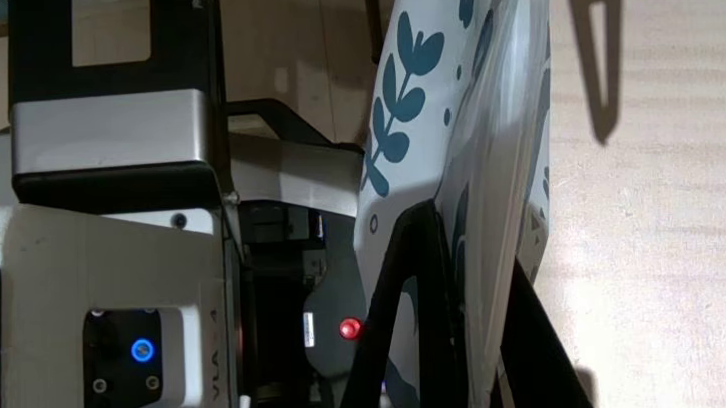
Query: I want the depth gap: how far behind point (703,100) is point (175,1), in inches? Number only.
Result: 9.1
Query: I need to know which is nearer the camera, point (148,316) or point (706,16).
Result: point (706,16)
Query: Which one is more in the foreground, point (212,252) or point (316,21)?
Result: point (212,252)
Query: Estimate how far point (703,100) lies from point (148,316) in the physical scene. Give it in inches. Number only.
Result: 15.2
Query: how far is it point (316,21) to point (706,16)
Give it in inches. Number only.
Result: 35.8
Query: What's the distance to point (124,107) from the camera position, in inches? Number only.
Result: 18.4
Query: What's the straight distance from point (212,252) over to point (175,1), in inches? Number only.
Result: 7.3
